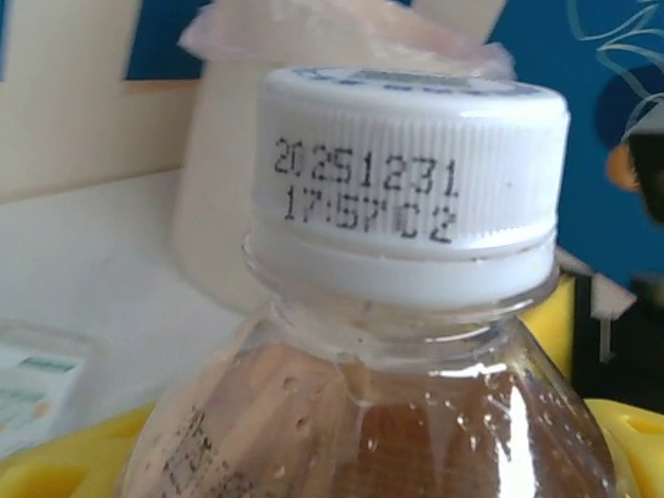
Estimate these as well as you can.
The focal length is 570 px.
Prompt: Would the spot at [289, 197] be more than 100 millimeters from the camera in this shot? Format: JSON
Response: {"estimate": false}

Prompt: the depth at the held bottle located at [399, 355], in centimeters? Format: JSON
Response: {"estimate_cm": 6.8}

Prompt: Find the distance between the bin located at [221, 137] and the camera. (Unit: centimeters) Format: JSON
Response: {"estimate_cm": 49.2}

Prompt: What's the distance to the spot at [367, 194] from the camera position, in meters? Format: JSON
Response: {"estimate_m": 0.063}

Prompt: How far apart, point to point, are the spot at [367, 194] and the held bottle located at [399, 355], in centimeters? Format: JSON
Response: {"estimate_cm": 2.0}

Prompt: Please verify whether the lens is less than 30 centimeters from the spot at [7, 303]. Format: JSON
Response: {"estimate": false}

